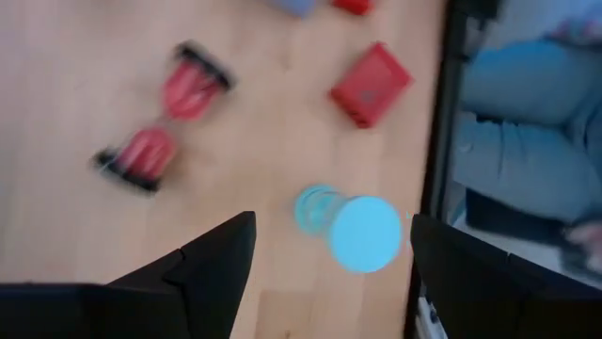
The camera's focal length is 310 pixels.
Question: Is the cyan-capped hourglass at (348, 226) to your left, gripper-wise? True or false?
Answer: false

Question: Give the vertical distance between the gripper's pointing direction and the red block at (369, 86) in the hand-mounted camera view. Give it in centimetres. Reply in plain English.
Answer: I'd say 3.7 cm up.

Question: How far is the cyan-capped hourglass at (348, 226) from me, looking through this camera? Give it in centimetres. Reply in plain English.
Answer: It's 16.8 cm away.

Question: How far forward of the tool tip is the red block at (369, 86), along the tool axis? Give it in centimetres. Reply in plain English.
Answer: The red block at (369, 86) is 15.7 cm ahead.

Question: Tell me which way, left or right, the TCP should go for the red block at (369, 86). Reply in plain English.
Answer: Pretty sure it's right.

